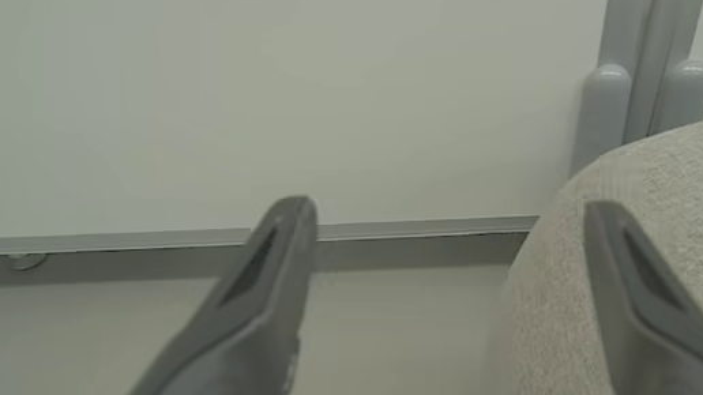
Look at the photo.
What is the distance between the camera and point (199, 76)?
A) 0.91 m
B) 0.55 m
B
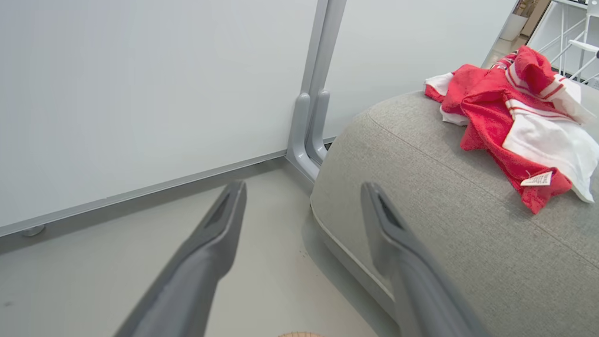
What is the distance between the camera and point (169, 120)?
A) 0.54 m
B) 0.25 m
A
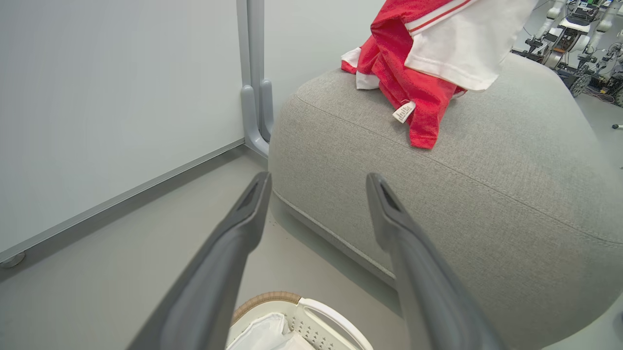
What is the distance between the camera and the grey post at pixel (252, 97)?
A) 0.33 m
B) 0.66 m
B
